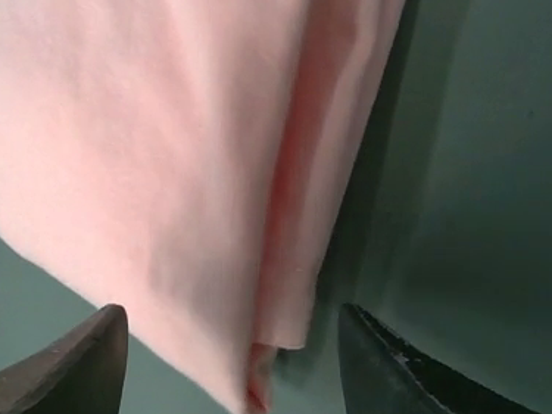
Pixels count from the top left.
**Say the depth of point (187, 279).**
It's about 155mm away.

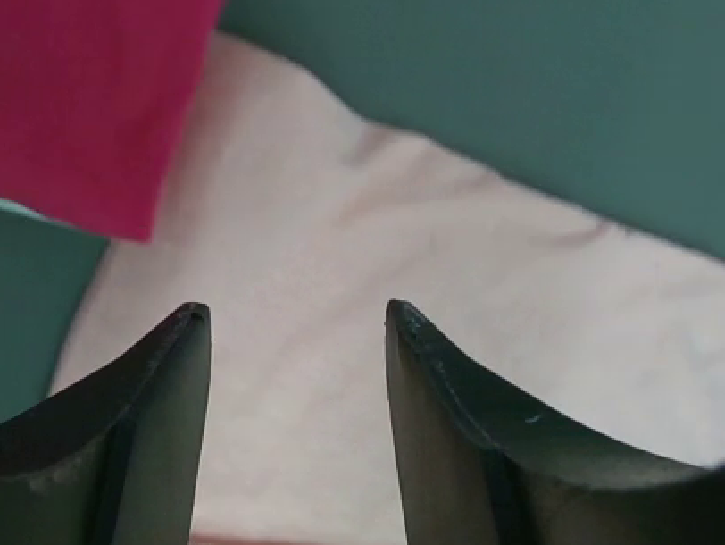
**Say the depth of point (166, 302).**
It's about 259mm away.

